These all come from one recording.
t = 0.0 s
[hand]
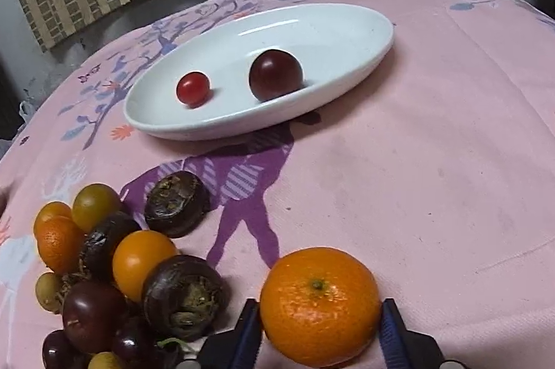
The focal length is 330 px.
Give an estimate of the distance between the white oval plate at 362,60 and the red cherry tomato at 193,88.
5.7 inches
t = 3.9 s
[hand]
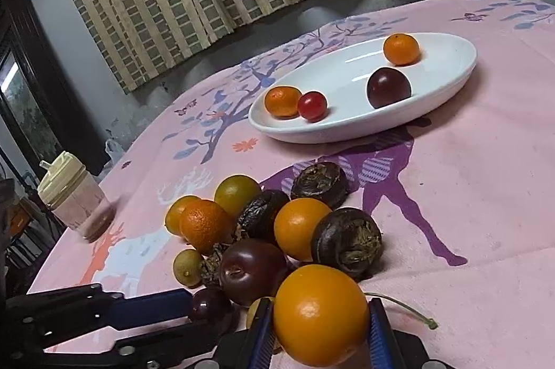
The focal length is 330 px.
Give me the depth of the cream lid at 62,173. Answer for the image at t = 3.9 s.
13.0 inches
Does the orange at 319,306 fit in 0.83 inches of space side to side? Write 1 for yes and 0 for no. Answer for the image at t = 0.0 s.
0
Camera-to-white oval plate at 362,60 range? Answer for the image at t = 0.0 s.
7.8 inches
